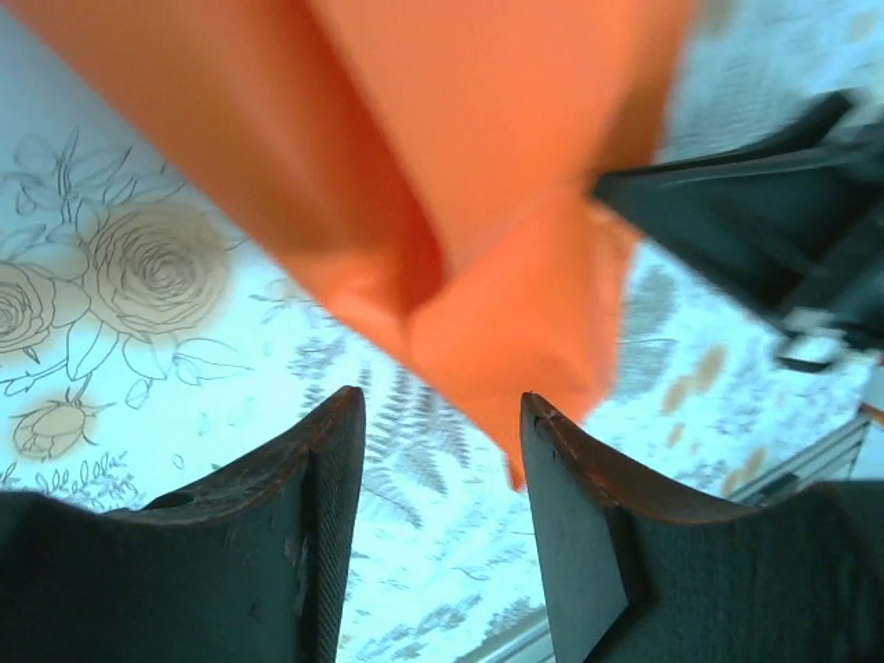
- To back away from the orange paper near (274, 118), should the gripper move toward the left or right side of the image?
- Right
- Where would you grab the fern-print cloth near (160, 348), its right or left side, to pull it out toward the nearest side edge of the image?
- Left
